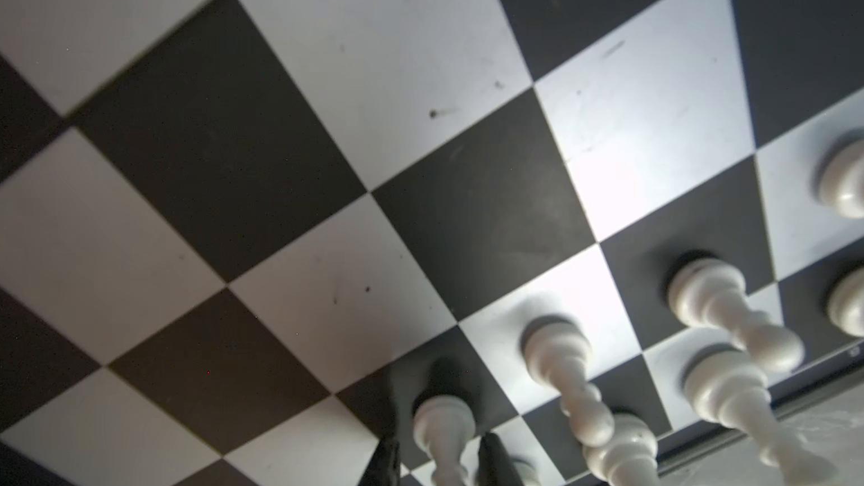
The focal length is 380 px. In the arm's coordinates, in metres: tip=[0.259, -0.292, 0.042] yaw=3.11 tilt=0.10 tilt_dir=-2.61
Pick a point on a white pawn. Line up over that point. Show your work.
White pawn: at (441, 424)
Spot straight below the gripper: (437, 459)
Gap right in the image ≈ 0.002 m
Gap up in the image ≈ 0.008 m
Image right, in the arm's axes = (cos(yaw), sin(yaw)) = (cos(3.11), sin(3.11)) = (-1.000, 0.032)
Image up, in the arm's axes = (-sin(yaw), cos(yaw)) = (-0.032, -1.000)
Move = gap right × image right + gap up × image up = 0.002 × (-1.000, 0.032) + 0.008 × (-0.032, -1.000) = (-0.002, -0.008) m
Target = tip + move = (0.259, -0.292) + (-0.002, -0.008) = (0.257, -0.300) m
Distance to move = √((-0.002)² + (-0.008)²) = 0.008 m
Lined up before moving (within 0.02 m)? 0.008 < 0.02, so yes
